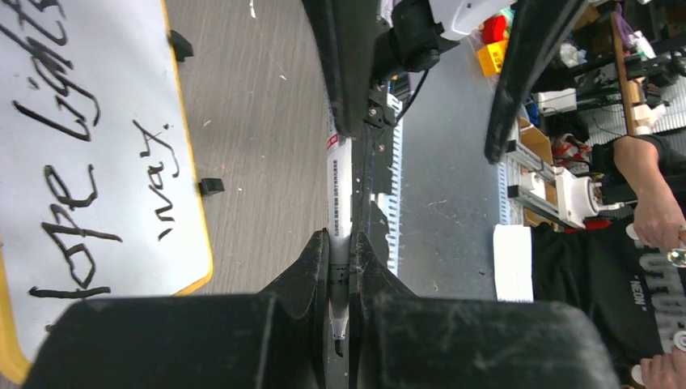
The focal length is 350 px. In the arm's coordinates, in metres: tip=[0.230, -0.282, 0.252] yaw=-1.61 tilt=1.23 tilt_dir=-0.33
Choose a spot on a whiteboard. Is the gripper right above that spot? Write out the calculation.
Whiteboard: at (101, 207)
Where the gripper would land: (197, 262)
Gap right in the image ≈ -0.078 m
Gap up in the image ≈ 0.020 m
Image right, in the arm's axes = (cos(yaw), sin(yaw)) = (cos(-1.61), sin(-1.61)) = (-0.039, -0.999)
Image up, in the arm's axes = (-sin(yaw), cos(yaw)) = (0.999, -0.039)
Move = gap right · image right + gap up · image up = -0.078 · (-0.039, -0.999) + 0.020 · (0.999, -0.039) = (0.023, 0.077) m
New position = tip + move = (0.230, -0.282) + (0.023, 0.077) = (0.253, -0.205) m
Distance to move = √(0.023² + 0.077²) = 0.080 m
Lined up (within 0.02 m)? 0.080 ≥ 0.02, so no
